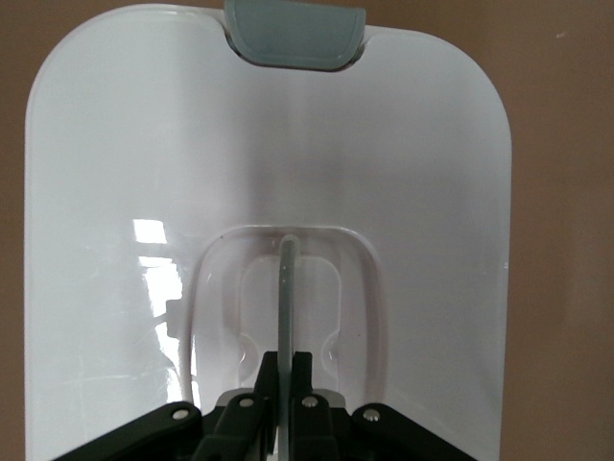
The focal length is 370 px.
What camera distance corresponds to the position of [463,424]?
0.684ft

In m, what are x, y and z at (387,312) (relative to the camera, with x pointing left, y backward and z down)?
(-0.043, -0.206, 0.043)

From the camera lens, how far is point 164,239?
190 millimetres

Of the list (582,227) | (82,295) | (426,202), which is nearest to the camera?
(82,295)

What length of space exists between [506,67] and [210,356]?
40.8 cm

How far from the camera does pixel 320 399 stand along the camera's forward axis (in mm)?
120

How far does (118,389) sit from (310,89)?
0.178 m

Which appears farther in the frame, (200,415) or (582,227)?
(582,227)

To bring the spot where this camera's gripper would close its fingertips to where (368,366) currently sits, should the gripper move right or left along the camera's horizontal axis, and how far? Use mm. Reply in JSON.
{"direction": "right", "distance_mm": 43}

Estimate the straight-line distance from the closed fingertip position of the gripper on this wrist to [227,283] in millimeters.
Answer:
58

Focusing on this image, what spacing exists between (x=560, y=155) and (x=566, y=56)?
107 mm

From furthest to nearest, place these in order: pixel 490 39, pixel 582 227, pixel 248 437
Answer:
pixel 582 227 → pixel 490 39 → pixel 248 437

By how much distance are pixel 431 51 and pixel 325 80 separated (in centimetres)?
5.6

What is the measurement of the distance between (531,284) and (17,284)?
1.694 feet

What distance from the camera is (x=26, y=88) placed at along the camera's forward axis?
1.041ft

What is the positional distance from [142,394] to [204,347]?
0.121 ft

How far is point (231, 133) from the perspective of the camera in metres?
0.191

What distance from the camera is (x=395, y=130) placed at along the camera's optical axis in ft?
0.647

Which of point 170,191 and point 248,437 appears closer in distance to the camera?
point 248,437

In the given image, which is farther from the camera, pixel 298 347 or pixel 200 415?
pixel 298 347

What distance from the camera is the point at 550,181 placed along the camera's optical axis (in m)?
0.412

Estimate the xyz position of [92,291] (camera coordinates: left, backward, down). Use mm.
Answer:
(106, -180, 28)

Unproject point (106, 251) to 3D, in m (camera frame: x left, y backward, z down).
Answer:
(0.101, -0.182, 0.008)

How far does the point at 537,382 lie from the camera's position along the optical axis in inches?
16.83

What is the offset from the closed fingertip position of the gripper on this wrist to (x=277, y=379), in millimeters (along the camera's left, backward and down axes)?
(2, 25, -8)

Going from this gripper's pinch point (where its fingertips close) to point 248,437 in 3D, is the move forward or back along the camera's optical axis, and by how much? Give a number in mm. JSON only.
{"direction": "back", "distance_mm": 68}

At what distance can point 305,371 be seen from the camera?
143mm
